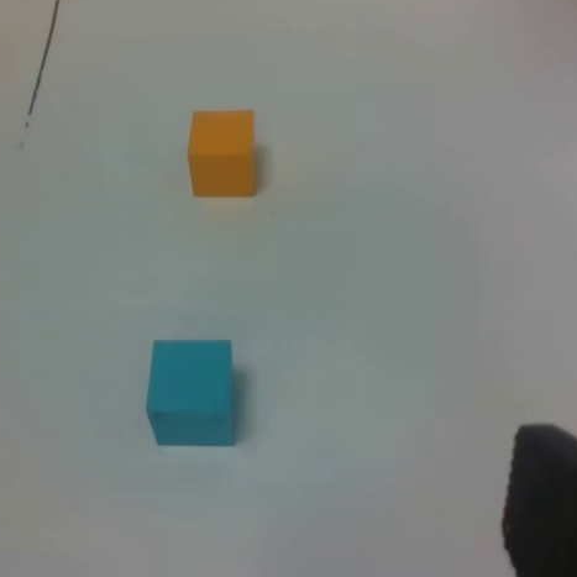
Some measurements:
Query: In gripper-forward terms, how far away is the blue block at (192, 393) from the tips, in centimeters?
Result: 21.5
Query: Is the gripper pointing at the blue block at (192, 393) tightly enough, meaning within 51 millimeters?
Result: No
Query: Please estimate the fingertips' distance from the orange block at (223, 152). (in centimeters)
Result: 37.2
